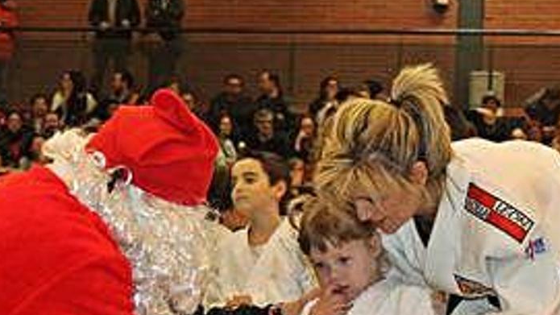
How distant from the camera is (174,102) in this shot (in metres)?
2.51

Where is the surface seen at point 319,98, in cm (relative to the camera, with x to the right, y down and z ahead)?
(35, -53, 1158)

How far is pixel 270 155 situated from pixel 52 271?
420cm

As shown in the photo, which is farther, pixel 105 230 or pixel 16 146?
pixel 16 146

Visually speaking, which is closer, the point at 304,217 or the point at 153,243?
the point at 153,243

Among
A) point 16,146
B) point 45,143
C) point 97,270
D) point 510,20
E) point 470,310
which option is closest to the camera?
point 97,270

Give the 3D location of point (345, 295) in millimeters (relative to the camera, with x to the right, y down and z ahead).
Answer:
(171, 362, 3390)

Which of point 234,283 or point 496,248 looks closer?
point 496,248

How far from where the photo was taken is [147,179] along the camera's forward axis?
2453 mm

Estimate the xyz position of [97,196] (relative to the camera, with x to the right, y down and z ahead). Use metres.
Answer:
(-0.34, 0.07, 2.40)

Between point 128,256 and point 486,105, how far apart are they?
898 centimetres

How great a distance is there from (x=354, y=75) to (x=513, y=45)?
1.50 m

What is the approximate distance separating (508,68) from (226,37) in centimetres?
270

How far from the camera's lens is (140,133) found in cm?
246

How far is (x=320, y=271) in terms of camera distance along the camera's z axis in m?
3.51

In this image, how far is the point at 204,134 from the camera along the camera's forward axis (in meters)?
2.52

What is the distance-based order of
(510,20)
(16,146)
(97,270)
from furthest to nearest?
(510,20) → (16,146) → (97,270)

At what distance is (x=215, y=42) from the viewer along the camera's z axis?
1228cm

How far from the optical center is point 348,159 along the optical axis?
2.98m

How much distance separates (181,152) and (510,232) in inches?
35.8

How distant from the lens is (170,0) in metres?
13.2

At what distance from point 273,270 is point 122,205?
2474 mm

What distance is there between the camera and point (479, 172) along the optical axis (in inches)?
121
